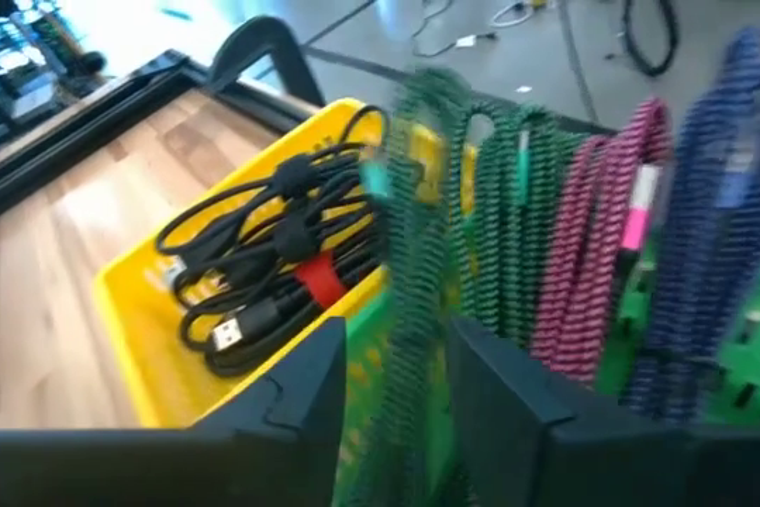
To slide the yellow bin at [176, 352] away from the centre of the photo, which side of it should I push, left or right?
Answer:
right
On which side should I place a label so it stays clear of the green bin at [753, 338], right or left?
Answer:
left
